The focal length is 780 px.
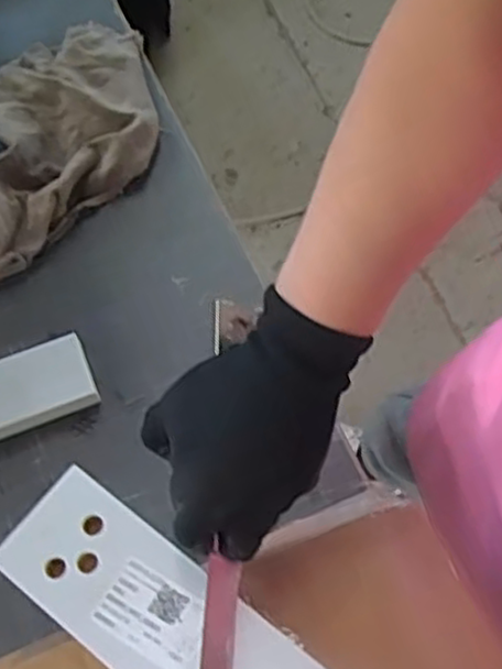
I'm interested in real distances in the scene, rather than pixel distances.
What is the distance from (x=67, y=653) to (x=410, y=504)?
210 millimetres

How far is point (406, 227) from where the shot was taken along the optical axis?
1.168 ft

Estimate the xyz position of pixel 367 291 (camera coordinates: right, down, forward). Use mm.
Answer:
(54, -19, 367)

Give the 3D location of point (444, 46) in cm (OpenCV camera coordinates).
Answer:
(7.8, -11.5, 32.6)

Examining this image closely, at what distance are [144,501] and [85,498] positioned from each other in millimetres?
82

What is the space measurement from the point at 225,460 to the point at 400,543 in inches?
5.08

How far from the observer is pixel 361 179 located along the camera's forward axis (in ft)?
1.119

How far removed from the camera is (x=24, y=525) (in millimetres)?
430

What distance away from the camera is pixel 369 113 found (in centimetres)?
33.3

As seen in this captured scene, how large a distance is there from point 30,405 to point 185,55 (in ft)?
3.906

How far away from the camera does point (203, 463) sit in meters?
0.391

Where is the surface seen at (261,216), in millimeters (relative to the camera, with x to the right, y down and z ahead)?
(18, -206, 1421)

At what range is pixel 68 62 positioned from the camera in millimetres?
666

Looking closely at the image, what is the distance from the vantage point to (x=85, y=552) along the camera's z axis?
0.422m

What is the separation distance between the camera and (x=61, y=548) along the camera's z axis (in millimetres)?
425

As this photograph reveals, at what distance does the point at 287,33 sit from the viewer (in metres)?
1.605

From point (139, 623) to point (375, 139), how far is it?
267 mm

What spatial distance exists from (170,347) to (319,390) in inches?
7.86
